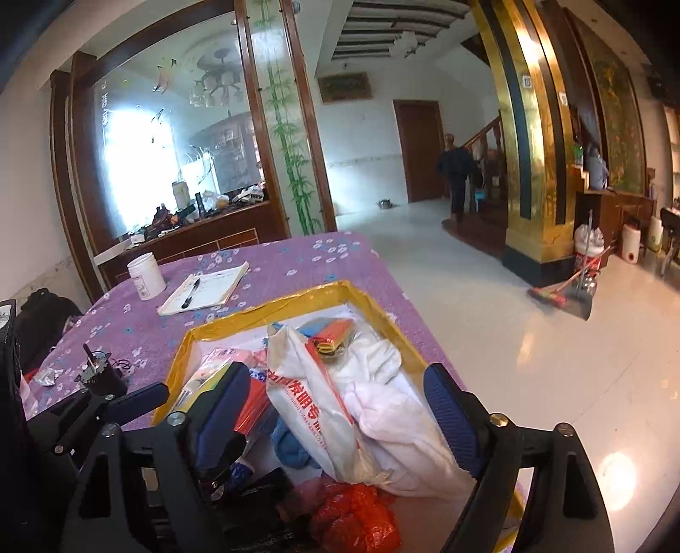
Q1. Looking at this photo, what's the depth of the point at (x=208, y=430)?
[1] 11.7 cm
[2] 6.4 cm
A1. 2

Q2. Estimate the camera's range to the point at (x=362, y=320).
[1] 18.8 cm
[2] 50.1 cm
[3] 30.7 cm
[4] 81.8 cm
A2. 3

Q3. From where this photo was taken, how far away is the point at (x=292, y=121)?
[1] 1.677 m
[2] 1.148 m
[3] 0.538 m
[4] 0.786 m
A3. 2

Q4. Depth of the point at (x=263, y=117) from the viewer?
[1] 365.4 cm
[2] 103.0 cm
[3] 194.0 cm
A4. 2

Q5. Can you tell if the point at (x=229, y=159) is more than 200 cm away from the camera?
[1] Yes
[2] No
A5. 2

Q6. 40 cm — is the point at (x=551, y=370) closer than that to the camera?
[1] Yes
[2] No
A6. 2

